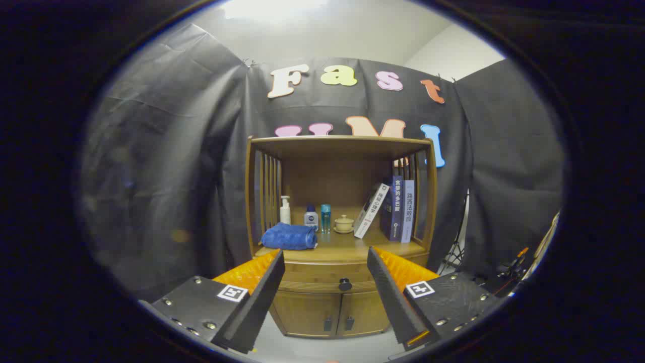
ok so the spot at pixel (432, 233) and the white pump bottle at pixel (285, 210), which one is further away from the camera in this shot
The white pump bottle at pixel (285, 210).

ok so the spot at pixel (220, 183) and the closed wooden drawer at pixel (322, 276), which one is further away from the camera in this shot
The spot at pixel (220, 183).

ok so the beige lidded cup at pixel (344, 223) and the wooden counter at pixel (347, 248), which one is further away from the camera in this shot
The beige lidded cup.

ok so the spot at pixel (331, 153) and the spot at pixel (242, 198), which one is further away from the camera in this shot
The spot at pixel (242, 198).

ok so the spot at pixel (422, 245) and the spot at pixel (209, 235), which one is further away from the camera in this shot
The spot at pixel (209, 235).

